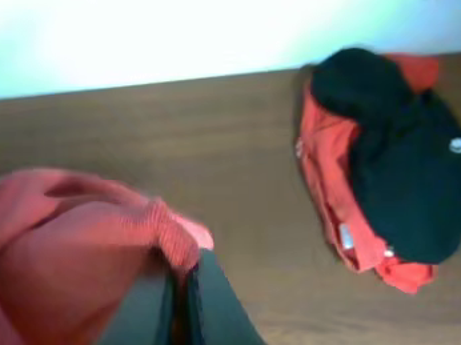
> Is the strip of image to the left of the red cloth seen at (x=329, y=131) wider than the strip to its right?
Yes
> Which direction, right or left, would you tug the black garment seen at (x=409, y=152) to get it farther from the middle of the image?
Right
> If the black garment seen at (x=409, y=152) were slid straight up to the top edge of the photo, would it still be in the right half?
Yes
